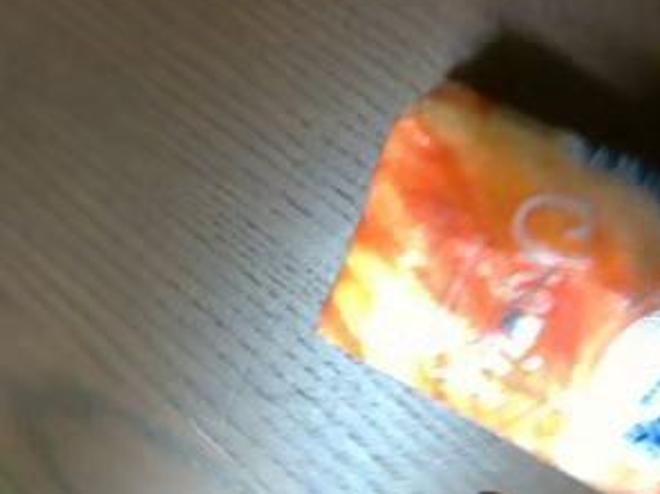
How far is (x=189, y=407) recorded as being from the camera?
207 millimetres

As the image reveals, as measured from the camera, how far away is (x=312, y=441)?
192 mm

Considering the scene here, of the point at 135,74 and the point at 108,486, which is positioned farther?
the point at 108,486

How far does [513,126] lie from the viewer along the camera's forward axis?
130 mm

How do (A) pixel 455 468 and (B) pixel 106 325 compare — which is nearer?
(A) pixel 455 468

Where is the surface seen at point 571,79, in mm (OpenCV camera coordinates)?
(45, -31, 141)

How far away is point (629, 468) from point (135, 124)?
0.135m

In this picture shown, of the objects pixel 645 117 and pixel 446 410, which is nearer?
pixel 645 117

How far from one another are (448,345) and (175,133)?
0.288 feet

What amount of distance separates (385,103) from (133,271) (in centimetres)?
8.7

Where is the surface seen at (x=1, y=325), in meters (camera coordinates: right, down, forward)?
(-0.108, 0.026, 0.230)

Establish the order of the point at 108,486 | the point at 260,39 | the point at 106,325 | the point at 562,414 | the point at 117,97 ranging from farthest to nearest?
the point at 108,486
the point at 106,325
the point at 117,97
the point at 260,39
the point at 562,414

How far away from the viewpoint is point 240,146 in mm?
173

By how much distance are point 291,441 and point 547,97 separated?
0.109m

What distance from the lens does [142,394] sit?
0.213m

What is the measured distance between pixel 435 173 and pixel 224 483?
0.128 metres

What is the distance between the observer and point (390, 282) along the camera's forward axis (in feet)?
0.448

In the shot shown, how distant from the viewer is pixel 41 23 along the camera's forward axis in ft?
0.610

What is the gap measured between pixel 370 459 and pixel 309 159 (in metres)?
0.079

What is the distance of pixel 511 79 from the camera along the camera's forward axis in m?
0.145

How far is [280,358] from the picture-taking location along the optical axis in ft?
0.617

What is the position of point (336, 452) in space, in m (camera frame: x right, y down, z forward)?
(0.002, 0.055, 0.191)

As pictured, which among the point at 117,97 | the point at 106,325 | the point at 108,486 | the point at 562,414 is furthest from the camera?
the point at 108,486
